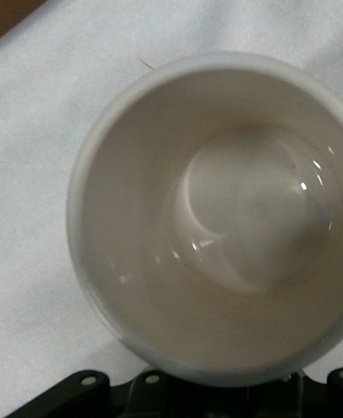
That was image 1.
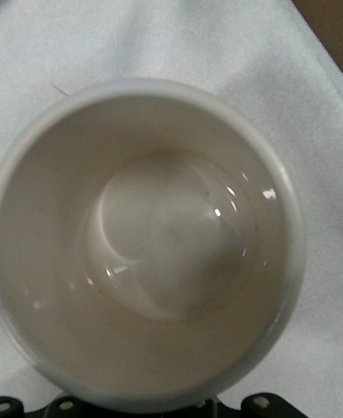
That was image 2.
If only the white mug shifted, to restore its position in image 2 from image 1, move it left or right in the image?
Left.

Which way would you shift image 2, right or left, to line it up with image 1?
Right.

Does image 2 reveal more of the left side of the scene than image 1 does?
No.

